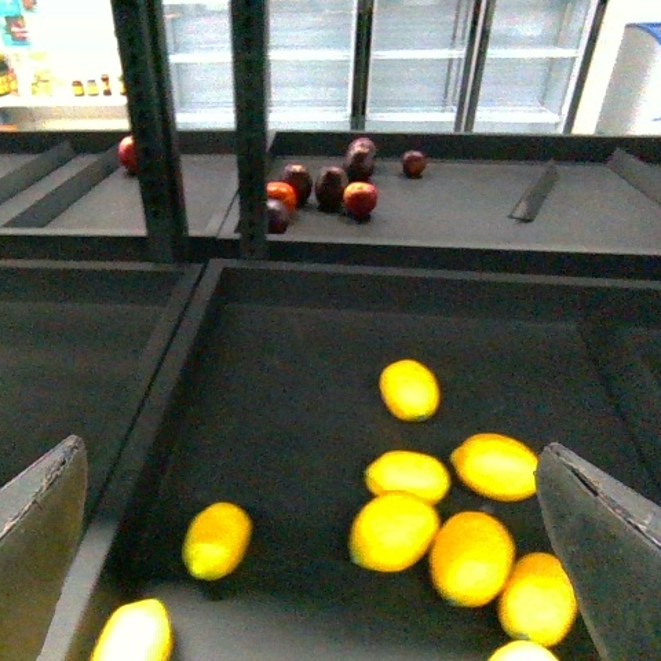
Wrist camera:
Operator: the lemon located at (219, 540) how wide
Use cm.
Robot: 6.0 centimetres.
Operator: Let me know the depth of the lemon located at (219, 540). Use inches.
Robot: 20.2 inches.
